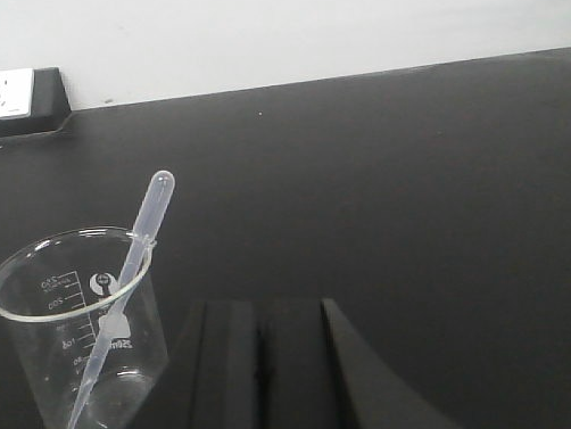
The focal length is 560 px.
Can you estimate how far the spot at pixel 290,27 is from the black tabletop located at 411,187? Measure in centimeters. -> 42
Between the black tabletop located at 411,187 and the spot at pixel 290,27, which is further from where the shot was taken? -> spot at pixel 290,27
Check which of the spot at pixel 82,242 and the spot at pixel 466,159 is farther from the camera. -> spot at pixel 466,159
Which is nearer in depth, the spot at pixel 206,417 or the spot at pixel 199,164? -> spot at pixel 206,417
